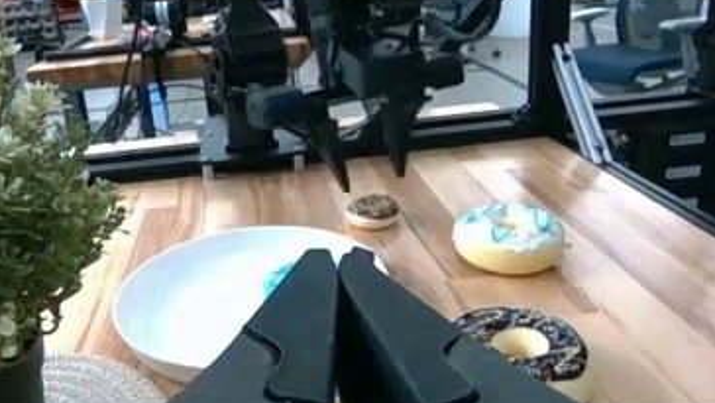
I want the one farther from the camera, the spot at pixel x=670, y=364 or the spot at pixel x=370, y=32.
It's the spot at pixel x=370, y=32.

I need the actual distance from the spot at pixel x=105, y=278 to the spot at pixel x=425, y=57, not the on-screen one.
They're about 0.320 metres apart.

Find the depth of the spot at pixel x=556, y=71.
Approximately 0.790 metres.

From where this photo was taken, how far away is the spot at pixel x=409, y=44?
Around 0.496 metres.

